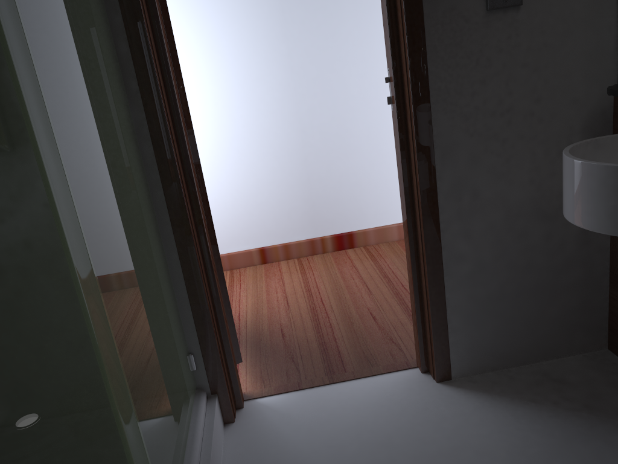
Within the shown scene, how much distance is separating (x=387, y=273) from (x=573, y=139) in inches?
55.5

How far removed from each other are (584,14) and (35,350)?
68.7 inches

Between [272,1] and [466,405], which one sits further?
[272,1]

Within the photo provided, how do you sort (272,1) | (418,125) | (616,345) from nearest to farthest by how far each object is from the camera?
(418,125), (616,345), (272,1)

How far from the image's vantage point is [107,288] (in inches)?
43.4

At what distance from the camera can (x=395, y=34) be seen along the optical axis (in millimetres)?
1676

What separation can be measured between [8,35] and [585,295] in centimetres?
191

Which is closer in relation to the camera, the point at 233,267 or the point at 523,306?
the point at 523,306

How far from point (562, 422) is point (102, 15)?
1.81 m

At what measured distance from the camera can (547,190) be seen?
5.91 feet

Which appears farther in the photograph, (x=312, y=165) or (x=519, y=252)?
(x=312, y=165)

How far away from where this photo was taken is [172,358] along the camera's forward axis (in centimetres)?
156

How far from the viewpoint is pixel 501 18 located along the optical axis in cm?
162

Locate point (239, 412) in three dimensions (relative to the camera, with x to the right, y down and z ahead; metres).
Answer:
(-0.26, 0.67, 1.98)

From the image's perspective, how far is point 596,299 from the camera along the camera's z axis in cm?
194

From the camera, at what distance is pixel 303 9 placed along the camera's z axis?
9.96ft

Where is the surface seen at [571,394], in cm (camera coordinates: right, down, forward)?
(88, 55, 180)

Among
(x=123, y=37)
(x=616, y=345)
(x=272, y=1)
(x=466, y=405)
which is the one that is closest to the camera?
(x=123, y=37)

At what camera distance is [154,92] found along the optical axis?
157cm

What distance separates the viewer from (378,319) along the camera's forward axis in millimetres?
2496

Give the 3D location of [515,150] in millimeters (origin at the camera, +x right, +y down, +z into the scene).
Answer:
(674, -265, 1749)

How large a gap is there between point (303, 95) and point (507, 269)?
1.76m

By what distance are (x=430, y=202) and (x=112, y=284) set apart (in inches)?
41.4
